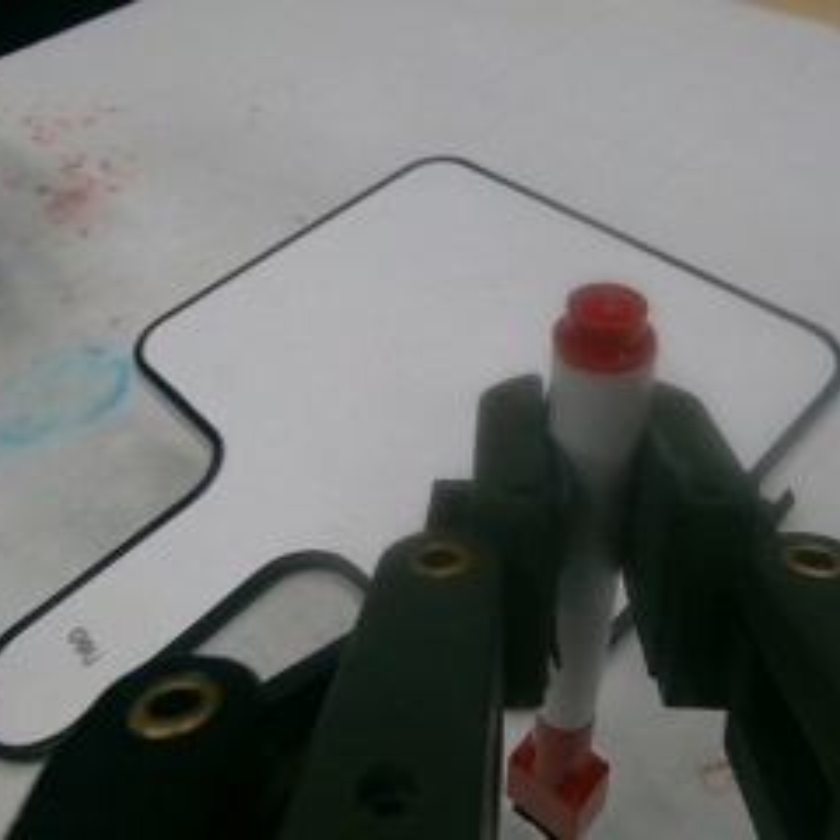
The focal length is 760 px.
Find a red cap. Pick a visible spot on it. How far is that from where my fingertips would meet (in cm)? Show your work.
Where the fingertips would meet: at (580, 464), depth ≈ 11.2 cm
Red cap: at (600, 334), depth ≈ 8.1 cm
Forward = object depth - fingertip depth = 8.1 - 11.2 = -3.1 cm
Right of the fingertips ≈ 0.0 cm
Down from the fingertips ≈ -1.6 cm
Straight-line distance = √(forward² + right² + down²) = √((-3.1)² + 0.0² + (-1.6)²) = 3.5 cm
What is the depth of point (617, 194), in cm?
31.4
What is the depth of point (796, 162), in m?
0.318
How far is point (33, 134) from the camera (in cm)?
38.9
